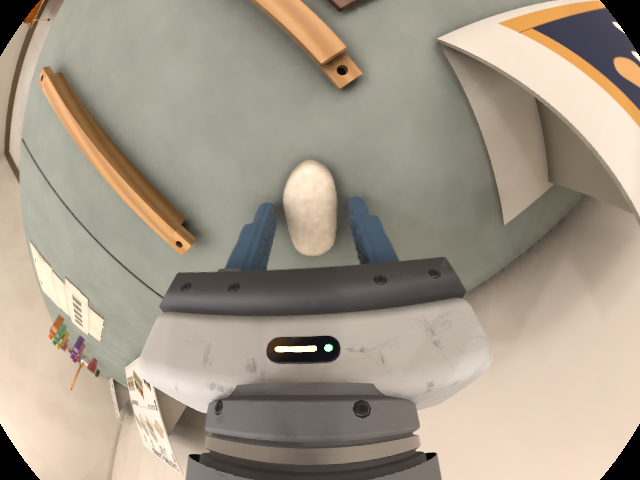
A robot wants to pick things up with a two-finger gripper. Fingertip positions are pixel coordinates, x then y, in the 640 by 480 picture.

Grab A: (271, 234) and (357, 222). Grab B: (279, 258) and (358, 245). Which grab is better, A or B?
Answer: A

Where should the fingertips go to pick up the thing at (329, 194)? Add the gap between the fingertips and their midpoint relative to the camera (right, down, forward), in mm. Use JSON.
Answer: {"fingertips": [[272, 214], [349, 205]], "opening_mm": 60, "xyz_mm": [-7, -23, 168]}

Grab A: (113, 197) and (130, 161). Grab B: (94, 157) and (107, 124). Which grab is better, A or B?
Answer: B

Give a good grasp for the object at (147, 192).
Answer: [[104, 183], [108, 105]]

